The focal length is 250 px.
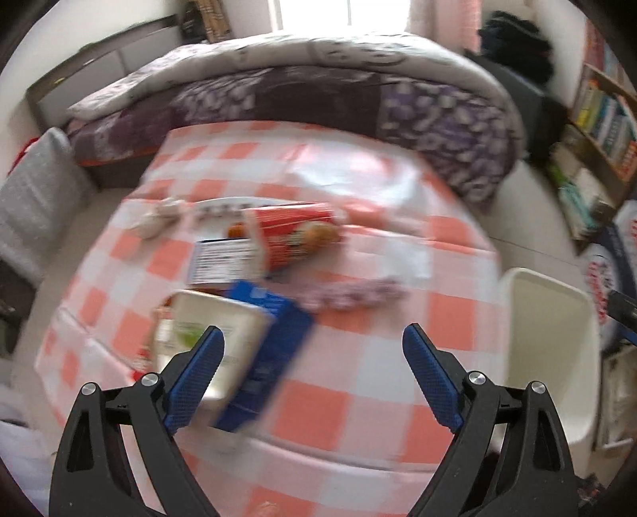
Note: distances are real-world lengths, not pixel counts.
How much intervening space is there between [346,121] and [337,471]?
20.37 inches

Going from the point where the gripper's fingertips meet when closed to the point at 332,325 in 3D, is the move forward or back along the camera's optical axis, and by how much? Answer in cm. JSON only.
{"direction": "forward", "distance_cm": 9.3}

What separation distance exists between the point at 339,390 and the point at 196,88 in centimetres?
72.2

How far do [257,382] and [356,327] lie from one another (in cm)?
10.2

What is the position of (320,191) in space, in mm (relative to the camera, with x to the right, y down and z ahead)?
(8, -93, 309)

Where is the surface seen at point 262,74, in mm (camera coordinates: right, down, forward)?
(-116, -433, 429)

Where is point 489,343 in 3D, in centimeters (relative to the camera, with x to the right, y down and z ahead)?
(17.9, 8.1, 19.4)

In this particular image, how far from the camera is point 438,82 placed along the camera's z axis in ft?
1.130

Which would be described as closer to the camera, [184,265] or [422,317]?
[422,317]

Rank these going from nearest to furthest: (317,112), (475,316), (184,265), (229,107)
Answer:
1. (475,316)
2. (184,265)
3. (317,112)
4. (229,107)

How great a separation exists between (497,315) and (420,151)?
1.101ft

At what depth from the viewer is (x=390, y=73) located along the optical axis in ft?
1.204

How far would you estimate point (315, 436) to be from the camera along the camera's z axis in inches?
6.72

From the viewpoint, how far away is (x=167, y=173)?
378 mm

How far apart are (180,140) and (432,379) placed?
625 mm

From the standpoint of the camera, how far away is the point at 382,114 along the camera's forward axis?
1.260 ft

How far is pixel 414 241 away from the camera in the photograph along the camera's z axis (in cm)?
26.4

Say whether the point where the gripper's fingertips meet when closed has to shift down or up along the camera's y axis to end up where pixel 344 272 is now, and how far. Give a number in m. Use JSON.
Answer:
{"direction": "up", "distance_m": 0.026}

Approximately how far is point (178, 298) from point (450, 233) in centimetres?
29.8

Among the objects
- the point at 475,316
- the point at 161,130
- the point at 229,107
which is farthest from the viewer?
the point at 161,130

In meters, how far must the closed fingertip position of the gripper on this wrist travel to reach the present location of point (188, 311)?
0.100

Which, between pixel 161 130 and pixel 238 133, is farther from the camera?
pixel 161 130

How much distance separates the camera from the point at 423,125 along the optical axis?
367 mm

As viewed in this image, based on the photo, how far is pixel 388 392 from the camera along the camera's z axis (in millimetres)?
186

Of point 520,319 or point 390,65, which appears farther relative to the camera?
point 390,65

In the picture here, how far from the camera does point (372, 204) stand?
295 millimetres

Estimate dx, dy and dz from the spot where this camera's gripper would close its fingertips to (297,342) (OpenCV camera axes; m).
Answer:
(-0.014, 0.035, 0.080)
